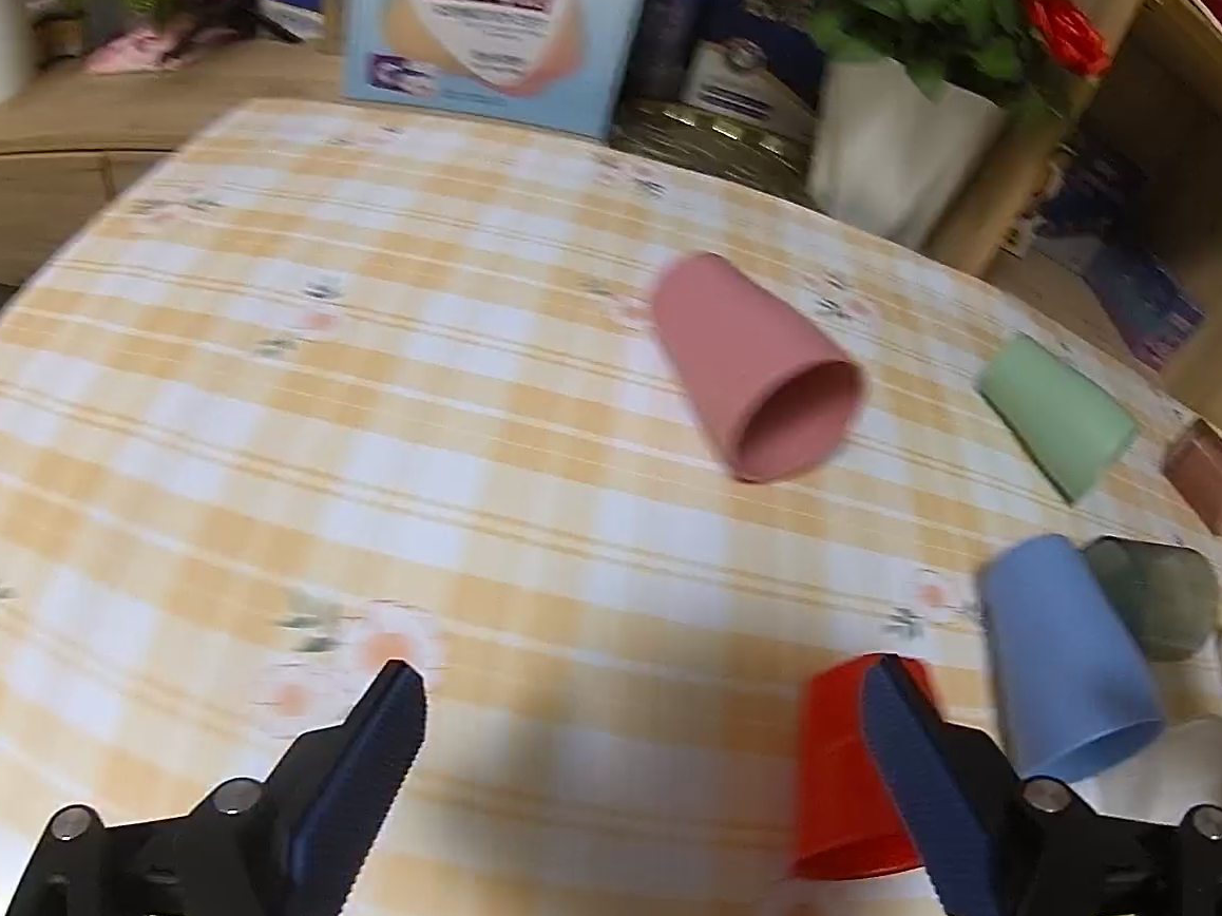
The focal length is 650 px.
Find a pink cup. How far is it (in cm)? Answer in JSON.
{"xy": [751, 360], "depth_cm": 25.7}
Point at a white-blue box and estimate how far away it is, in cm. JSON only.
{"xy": [499, 3], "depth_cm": 45.0}
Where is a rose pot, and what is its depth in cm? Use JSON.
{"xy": [893, 151], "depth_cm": 46.5}
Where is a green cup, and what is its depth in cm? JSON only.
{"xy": [1063, 418], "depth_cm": 34.3}
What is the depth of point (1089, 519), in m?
0.364
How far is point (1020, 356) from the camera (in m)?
0.368
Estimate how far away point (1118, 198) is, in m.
0.661
